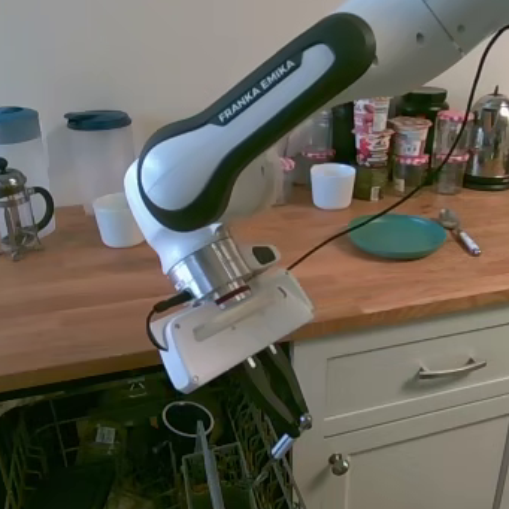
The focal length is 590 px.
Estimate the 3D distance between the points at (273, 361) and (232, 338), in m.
0.059
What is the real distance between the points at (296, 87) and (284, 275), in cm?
26.4
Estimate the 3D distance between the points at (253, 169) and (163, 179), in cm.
9.9
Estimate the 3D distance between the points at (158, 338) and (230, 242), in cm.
13.4
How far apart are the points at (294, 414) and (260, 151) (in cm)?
29.0
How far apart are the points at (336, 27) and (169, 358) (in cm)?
35.3
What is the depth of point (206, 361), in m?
0.604
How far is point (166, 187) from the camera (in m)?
0.537
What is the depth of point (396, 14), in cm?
50.7
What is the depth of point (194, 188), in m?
0.533
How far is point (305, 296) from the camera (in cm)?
71.7
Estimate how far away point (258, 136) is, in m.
0.518
